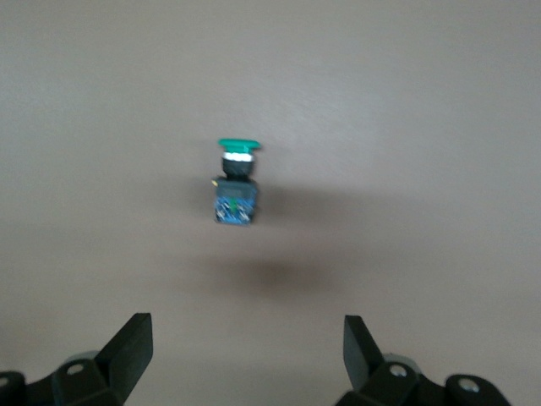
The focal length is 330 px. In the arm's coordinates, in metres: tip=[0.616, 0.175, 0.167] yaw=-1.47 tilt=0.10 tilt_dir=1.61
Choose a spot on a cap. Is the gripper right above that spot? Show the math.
Cap: pixel (235, 182)
Spot straight below the gripper: (276, 245)
Offset right in the picture: about -0.035 m
Offset up in the picture: about 0.065 m
Picture right, in the arm's axes = (cos(yaw), sin(yaw)) = (cos(-1.47), sin(-1.47)) = (0.101, -0.995)
Picture up, in the arm's axes = (-sin(yaw), cos(yaw)) = (0.995, 0.101)
Move = offset right * picture right + offset up * picture up = -0.035 * (0.101, -0.995) + 0.065 * (0.995, 0.101) = (0.061, 0.041) m
New position = tip + move = (0.616, 0.175) + (0.061, 0.041) = (0.677, 0.216) m
Length of the move = sqrt(0.061^2 + 0.041^2) = 0.073 m
Lined up (within 0.02 m)? 0.073 >= 0.02, so no
